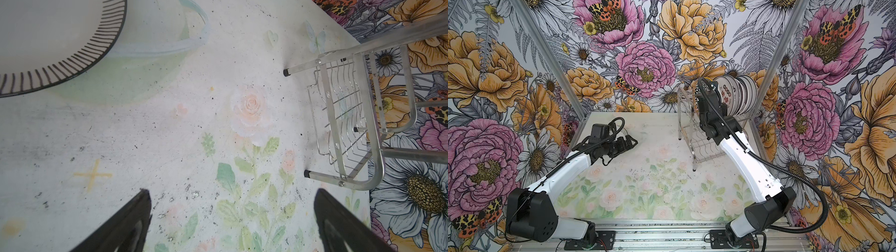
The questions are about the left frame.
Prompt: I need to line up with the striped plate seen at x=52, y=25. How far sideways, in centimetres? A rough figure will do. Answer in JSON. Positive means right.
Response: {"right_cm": -19}

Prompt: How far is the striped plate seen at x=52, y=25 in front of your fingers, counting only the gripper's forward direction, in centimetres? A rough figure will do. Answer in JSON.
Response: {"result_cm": 13}

